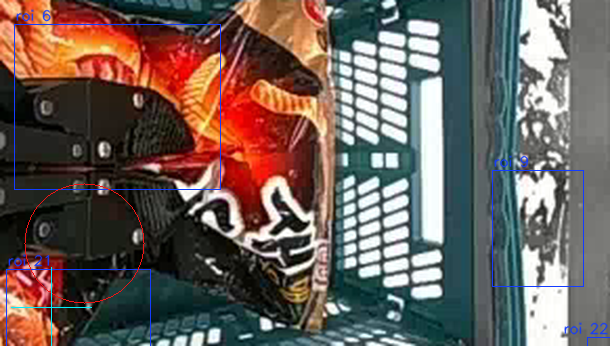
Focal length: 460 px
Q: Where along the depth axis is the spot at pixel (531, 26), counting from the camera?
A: 1.59 m
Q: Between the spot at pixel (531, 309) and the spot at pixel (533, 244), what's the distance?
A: 0.24 m
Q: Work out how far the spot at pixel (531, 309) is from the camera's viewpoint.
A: 1.62 m
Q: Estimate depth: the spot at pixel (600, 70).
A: 1.81 m
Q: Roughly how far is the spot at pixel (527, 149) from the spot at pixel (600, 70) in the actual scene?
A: 0.60 m
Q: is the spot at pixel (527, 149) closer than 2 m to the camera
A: Yes
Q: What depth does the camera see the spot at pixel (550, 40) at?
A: 1.64 m
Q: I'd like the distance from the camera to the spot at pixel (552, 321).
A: 1.68 m
